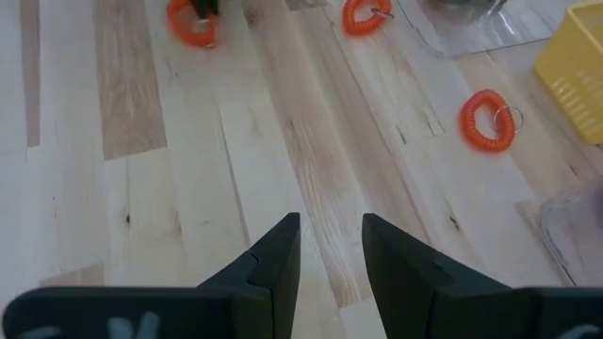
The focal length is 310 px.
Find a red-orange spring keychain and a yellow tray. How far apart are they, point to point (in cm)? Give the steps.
Red-orange spring keychain: at (486, 97), depth ≈ 26.2 cm
Yellow tray: at (568, 67), depth ≈ 24.9 cm
Offset in the image plane ≈ 6.4 cm
Depth offset = 26.2 − 24.9 = 1.3 cm
Distance = √(offset in the image plane² + depth offset²) = √(6.4² + 1.3²) = 6.5 cm
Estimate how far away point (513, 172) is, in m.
0.244
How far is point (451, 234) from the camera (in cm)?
22.1
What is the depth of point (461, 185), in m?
0.237
